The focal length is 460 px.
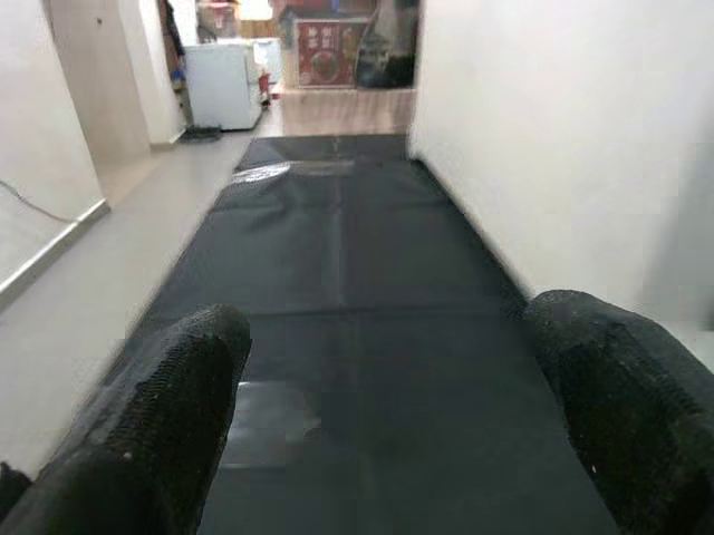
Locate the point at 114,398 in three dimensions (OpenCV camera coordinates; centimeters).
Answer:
(-3.6, 1.9, 6.6)

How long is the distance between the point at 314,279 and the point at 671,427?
40.9 centimetres

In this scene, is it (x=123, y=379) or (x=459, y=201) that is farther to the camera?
(x=459, y=201)

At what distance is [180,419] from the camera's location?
2.72 inches

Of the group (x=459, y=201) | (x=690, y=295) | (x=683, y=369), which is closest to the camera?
(x=683, y=369)

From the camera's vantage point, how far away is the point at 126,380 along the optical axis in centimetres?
6.9

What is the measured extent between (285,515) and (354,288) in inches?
9.41

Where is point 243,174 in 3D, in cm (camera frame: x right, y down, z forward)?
(-20.6, -16.2, 79.6)

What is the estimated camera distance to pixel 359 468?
25.7 centimetres

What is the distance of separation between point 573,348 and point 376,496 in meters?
0.196

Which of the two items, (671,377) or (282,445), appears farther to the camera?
(282,445)

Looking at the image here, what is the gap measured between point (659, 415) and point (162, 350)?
3.03 inches

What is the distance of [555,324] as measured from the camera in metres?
0.086

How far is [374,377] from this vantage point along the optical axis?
325 millimetres

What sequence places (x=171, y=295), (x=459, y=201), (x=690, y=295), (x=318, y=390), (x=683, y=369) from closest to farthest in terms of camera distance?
1. (x=683, y=369)
2. (x=690, y=295)
3. (x=318, y=390)
4. (x=171, y=295)
5. (x=459, y=201)

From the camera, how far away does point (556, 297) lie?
9.3 cm

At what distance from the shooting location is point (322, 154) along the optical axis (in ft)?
3.011

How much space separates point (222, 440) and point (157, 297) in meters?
0.396

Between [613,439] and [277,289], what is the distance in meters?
0.391

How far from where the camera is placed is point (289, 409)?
296 millimetres

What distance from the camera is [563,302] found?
3.49 inches

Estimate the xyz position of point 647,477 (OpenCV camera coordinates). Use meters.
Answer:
(0.042, 0.031, 0.066)

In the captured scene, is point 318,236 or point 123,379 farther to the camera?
point 318,236
